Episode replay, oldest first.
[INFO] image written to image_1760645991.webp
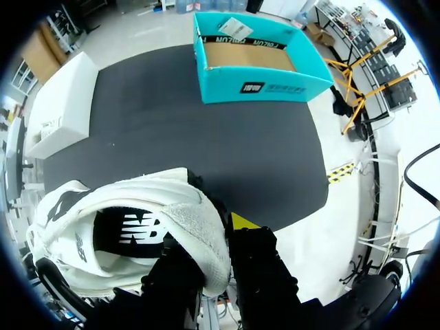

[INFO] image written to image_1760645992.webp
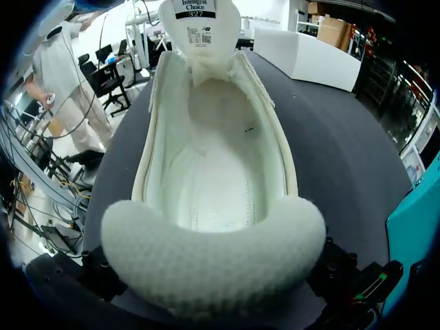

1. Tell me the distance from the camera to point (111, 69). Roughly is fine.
1069 mm.
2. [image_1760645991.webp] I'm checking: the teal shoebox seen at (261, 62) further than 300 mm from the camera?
Yes.
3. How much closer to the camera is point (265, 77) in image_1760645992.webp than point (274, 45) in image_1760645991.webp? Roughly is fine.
127 mm.
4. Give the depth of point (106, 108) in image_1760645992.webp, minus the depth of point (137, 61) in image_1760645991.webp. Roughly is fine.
1300 mm.
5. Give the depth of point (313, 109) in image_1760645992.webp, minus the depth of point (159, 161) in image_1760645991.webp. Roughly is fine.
-128 mm.
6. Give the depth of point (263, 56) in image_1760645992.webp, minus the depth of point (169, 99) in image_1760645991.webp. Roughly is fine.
71 mm.
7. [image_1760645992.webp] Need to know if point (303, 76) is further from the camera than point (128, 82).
No.
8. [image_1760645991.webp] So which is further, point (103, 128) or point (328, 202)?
Point (328, 202).
